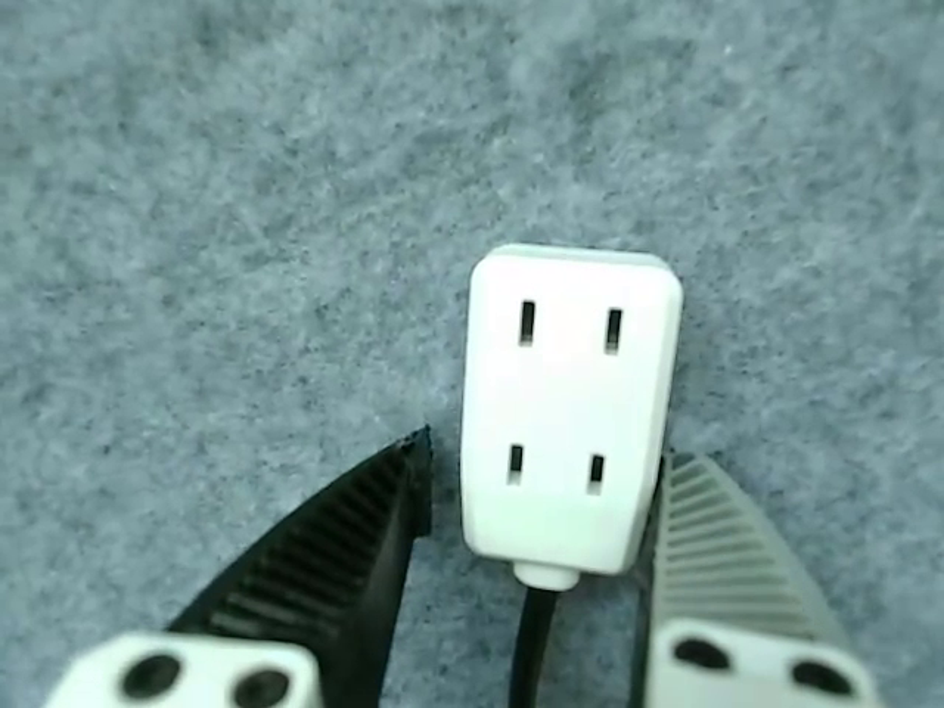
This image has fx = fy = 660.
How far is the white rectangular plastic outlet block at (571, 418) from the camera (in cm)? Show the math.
Physical span ≈ 3.1 cm
Endpoints: (464, 410), (664, 426)
Span in pixels = √((664 - 464)² + (426 - 410)²) = 201 px
Depth = focal length · physical span / span in pixels = 660 · 3.1 / 201 = 10.2 cm
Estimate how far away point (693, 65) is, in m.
0.099
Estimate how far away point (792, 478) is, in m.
0.119
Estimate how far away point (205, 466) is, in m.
0.126
